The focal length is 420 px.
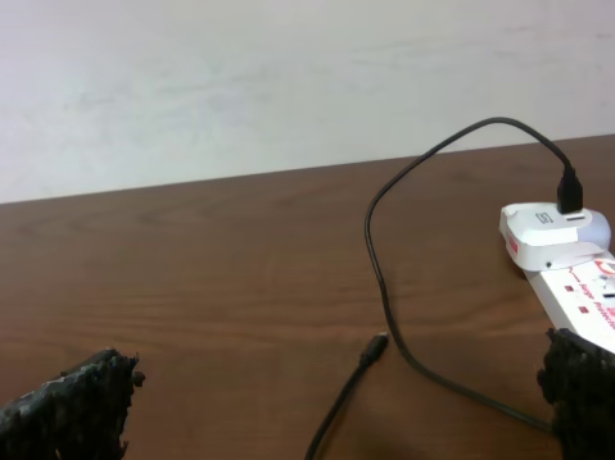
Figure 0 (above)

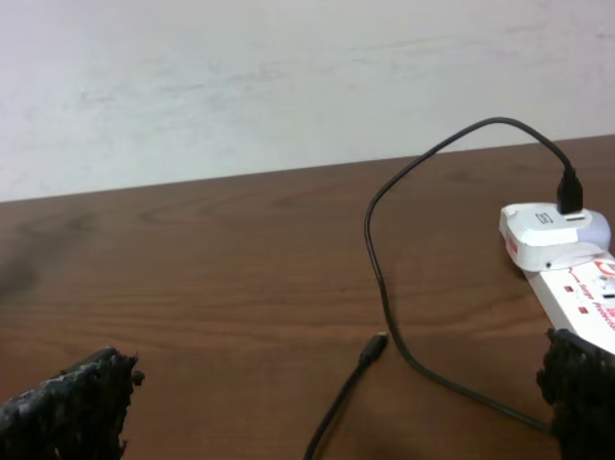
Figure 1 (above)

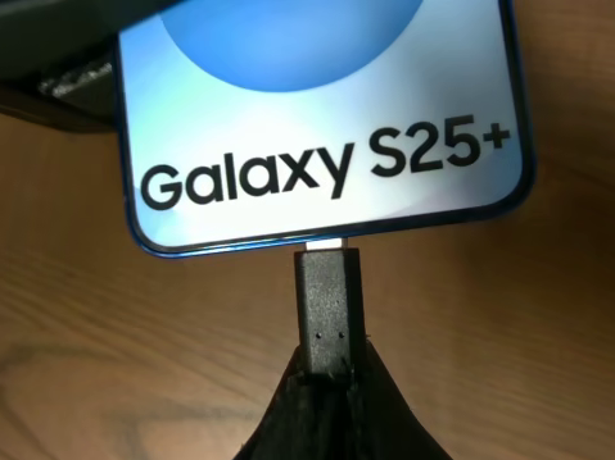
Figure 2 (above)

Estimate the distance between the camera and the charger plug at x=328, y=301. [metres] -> 0.077 m.
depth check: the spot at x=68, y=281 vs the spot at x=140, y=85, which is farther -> The spot at x=68, y=281.
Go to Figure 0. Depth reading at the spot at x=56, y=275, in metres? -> 0.487 m.
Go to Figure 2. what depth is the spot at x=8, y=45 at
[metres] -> 0.076 m.
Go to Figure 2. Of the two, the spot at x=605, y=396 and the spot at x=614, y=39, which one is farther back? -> The spot at x=614, y=39.
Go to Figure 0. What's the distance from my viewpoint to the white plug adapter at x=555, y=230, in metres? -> 0.303 m.
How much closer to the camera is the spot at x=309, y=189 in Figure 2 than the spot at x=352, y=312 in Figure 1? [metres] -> 0.273 m.
